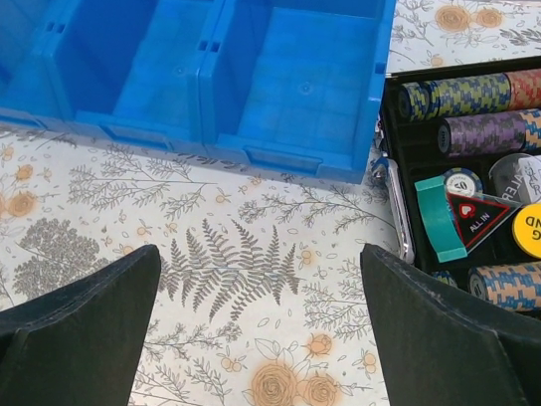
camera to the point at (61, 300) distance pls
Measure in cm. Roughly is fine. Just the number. 9
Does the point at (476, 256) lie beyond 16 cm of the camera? Yes.
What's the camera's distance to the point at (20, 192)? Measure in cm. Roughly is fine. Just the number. 43
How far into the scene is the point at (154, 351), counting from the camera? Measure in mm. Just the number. 363
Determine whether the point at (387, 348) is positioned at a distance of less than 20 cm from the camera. Yes.
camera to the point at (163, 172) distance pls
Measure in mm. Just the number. 424
